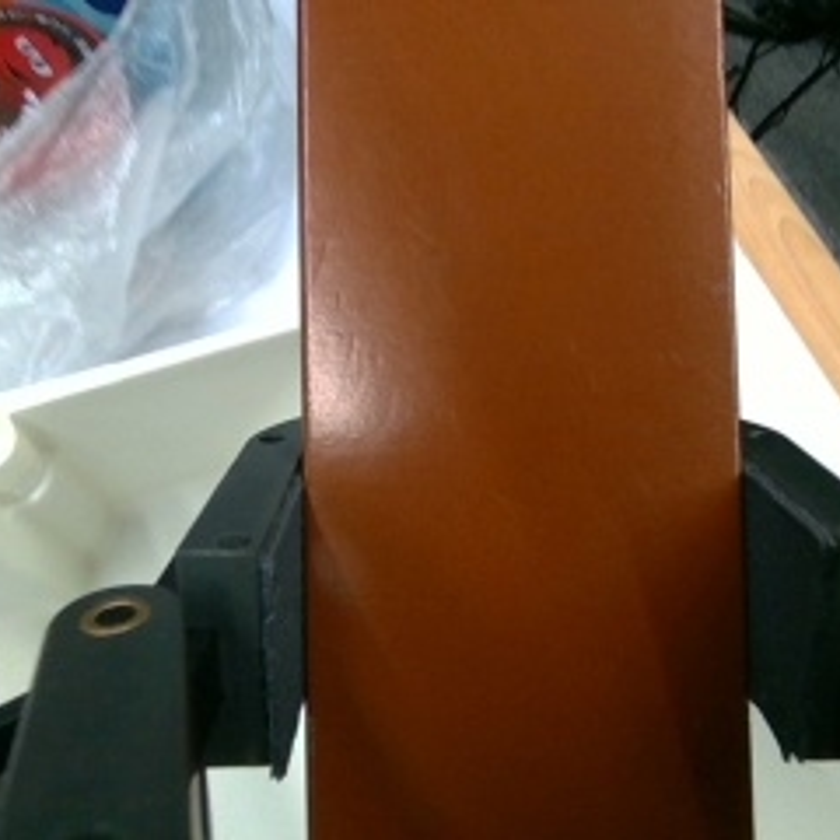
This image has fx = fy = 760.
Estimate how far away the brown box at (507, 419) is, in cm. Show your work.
Physical span ≈ 4.6 cm
Endpoints: (307, 422), (734, 417)
Span in pixels = √((734 − 307)² + (422 − 417)²) = 427 px
Distance = focal length × physical span / span in pixels = 760 × 4.6 / 427 = 8.2 cm
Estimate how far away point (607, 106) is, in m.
0.08
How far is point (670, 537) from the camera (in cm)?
8.1
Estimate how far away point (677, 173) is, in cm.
8.2
